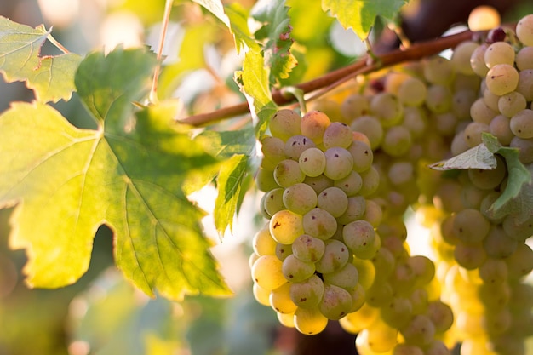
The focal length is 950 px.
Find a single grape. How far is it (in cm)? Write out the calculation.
Pixel: (308, 248)
Edge pixels: (292, 245), (323, 251)
Apparent size = sqrt((323 - 292)**2 + (251 - 245)**2) = 32 px
Actual size ~ 1.3 cm
Depth = focal length * actual size / apparent size = 950 * 1.3 / 32 = 38.6 cm
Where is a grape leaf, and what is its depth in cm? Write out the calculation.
Pixel: (230, 171)
Edge pixels: (221, 234), (232, 131)
Apparent size = sqrt((232 - 221)**2 + (234 - 131)**2) = 104 px
Actual size ~ 4.5 cm
Depth = focal length * actual size / apparent size = 950 * 4.5 / 104 = 41.1 cm
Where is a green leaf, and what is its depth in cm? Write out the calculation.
Pixel: (256, 90)
Edge pixels: (249, 51), (263, 134)
Apparent size = sqrt((263 - 249)**2 + (134 - 51)**2) = 84 px
Actual size ~ 3.7 cm
Depth = focal length * actual size / apparent size = 950 * 3.7 / 84 = 41.8 cm
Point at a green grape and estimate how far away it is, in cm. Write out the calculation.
Pixel: (358, 236)
Edge pixels: (351, 222), (367, 258)
Apparent size = sqrt((367 - 351)**2 + (258 - 222)**2) = 39 px
Actual size ~ 1.6 cm
Depth = focal length * actual size / apparent size = 950 * 1.6 / 39 = 39.0 cm
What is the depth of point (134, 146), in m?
0.397
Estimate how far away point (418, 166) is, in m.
0.474
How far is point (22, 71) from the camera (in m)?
0.444
